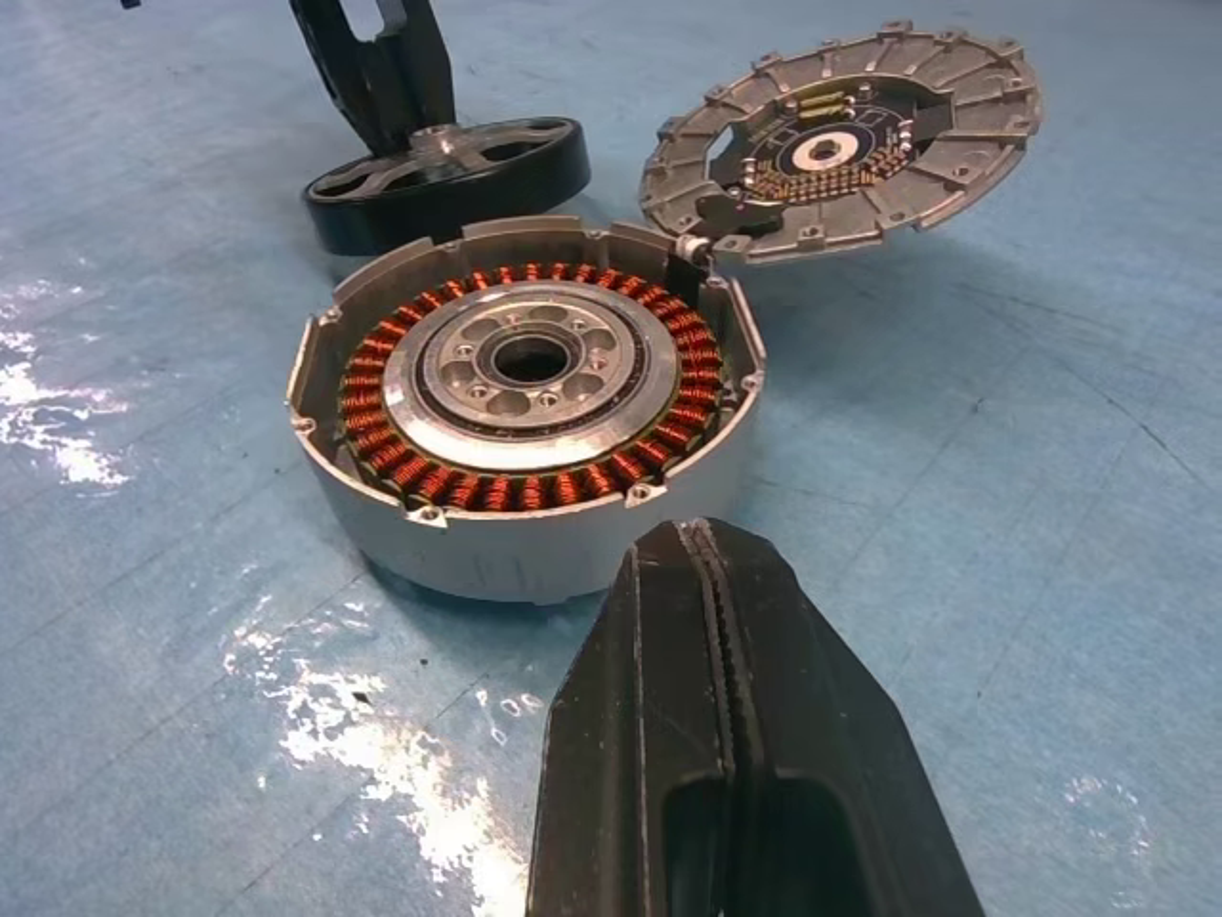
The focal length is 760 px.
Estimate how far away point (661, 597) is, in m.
0.077
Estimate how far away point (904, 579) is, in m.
0.153
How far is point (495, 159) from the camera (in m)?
0.210
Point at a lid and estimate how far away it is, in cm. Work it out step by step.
Location: (842, 144)
Edge pixels: (640, 197), (1037, 92)
Size in the image = sqrt((1037 - 640)**2 + (197 - 92)**2) = 411 px
Actual size ~ 9.3 cm
Depth = focal length * actual size / size in the image = 760 * 9.3 / 411 = 17.2 cm
